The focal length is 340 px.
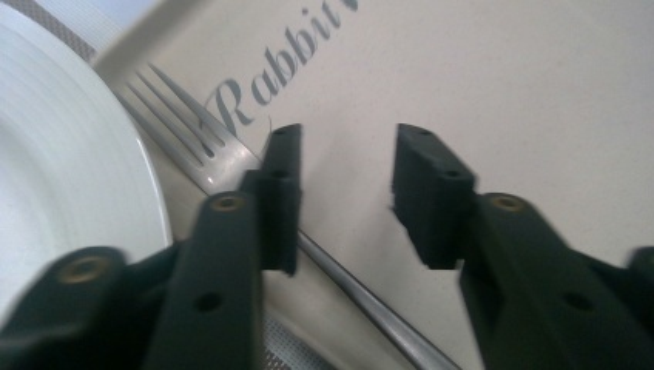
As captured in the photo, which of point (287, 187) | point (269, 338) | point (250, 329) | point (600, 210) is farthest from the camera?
point (600, 210)

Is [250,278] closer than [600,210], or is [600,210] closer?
[250,278]

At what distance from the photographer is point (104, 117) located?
99 millimetres

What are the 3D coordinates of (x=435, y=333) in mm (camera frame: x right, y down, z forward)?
(41, 57, 127)

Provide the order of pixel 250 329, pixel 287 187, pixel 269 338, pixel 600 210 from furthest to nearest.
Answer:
pixel 600 210 > pixel 269 338 > pixel 287 187 > pixel 250 329

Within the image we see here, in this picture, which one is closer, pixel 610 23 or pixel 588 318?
pixel 588 318

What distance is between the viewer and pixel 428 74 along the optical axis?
0.486 feet

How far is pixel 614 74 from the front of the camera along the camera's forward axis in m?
0.158

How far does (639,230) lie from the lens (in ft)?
0.474

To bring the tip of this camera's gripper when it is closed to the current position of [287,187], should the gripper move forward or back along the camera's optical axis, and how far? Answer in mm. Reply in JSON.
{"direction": "back", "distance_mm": 26}

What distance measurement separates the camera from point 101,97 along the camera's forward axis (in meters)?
0.100

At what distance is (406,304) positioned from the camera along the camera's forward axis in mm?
128

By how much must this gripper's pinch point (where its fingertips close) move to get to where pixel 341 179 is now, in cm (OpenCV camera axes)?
(0.1, 0.2, 2.8)

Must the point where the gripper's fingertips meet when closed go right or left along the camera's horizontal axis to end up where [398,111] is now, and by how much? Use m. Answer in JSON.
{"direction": "right", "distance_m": 0.026}

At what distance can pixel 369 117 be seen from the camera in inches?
5.58

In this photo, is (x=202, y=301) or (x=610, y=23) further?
(x=610, y=23)

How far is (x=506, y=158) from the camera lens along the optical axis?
144mm

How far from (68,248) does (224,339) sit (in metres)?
0.083

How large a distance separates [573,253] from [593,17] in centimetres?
16.1

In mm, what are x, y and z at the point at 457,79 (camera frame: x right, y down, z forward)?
(58, -47, 149)

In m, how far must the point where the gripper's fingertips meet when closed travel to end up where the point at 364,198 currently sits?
0.031

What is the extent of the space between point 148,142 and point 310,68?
7.2 centimetres

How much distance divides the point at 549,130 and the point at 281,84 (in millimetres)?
121

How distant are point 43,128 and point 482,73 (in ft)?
0.549

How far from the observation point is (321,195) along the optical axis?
0.438ft

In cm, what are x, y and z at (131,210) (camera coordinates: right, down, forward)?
(-5.7, 0.7, 9.7)

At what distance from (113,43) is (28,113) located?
41 mm
